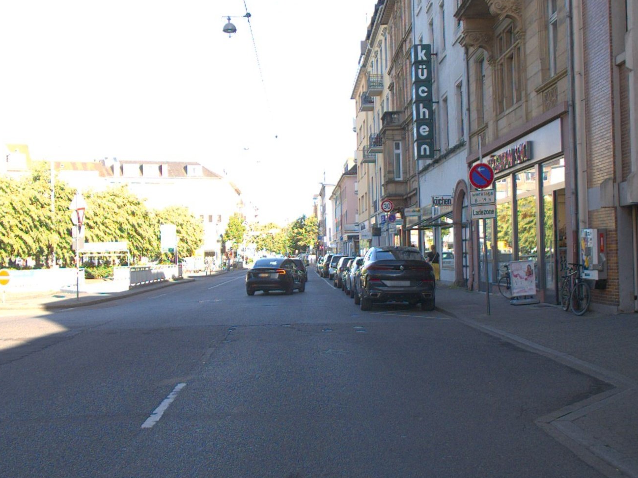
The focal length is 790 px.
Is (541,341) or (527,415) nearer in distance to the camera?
(527,415)

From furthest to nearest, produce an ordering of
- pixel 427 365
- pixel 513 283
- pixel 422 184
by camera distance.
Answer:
pixel 422 184 > pixel 513 283 > pixel 427 365

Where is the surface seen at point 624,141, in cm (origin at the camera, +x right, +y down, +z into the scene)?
(603, -183, 1571)

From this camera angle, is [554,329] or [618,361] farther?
[554,329]

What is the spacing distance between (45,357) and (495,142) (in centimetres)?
1622

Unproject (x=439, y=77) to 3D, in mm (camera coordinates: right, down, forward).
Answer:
(5245, -6687, 34535)

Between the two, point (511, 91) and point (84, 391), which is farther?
point (511, 91)

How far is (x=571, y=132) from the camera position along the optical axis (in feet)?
60.5

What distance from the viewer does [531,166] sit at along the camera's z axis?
71.7ft

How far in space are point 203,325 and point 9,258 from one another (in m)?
41.6

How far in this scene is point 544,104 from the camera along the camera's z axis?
20.6m

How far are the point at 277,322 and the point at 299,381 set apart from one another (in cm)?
838

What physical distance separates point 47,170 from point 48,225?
4.80 m

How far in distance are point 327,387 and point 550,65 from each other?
14.2m

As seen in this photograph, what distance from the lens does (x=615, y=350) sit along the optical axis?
457 inches

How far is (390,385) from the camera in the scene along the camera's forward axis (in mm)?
9181

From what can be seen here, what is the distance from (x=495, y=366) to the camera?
34.6 ft

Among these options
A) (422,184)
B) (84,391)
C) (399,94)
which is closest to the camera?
(84,391)

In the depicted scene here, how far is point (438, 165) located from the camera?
1391 inches

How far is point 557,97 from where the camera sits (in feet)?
64.6

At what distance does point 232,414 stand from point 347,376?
2.51 m

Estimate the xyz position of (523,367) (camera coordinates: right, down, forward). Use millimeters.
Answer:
(2704, 1616, 10481)

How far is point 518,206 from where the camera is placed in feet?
77.4
